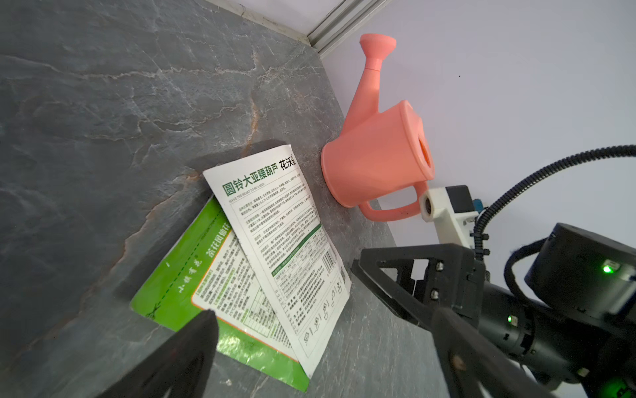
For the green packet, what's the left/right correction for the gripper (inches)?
2.9 left
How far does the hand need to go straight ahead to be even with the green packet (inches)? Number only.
1.6
